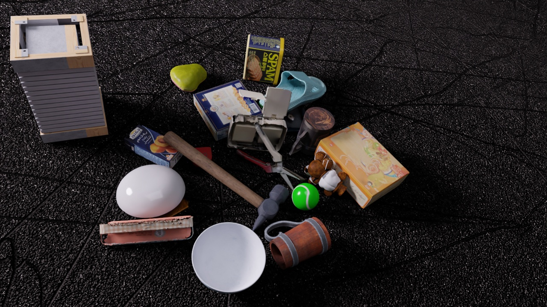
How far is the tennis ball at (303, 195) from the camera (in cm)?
93.2
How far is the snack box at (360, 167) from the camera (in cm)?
101.7
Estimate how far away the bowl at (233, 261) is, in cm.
79.1
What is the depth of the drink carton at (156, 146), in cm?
95.2
